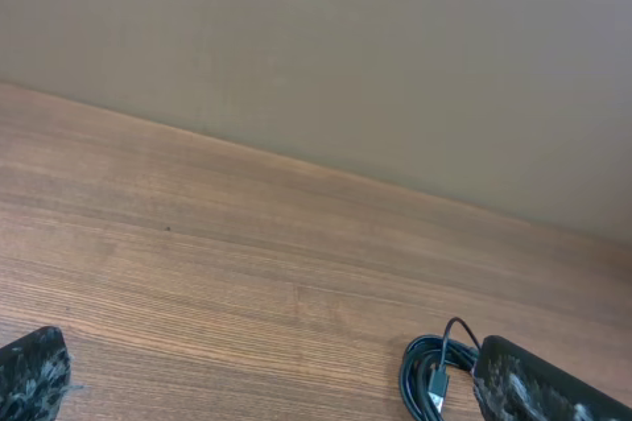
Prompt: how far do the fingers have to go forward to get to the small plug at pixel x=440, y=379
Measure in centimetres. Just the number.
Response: 15.9

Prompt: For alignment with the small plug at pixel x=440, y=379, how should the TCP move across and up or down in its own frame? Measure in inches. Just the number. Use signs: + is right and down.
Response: 4.8, 7.5

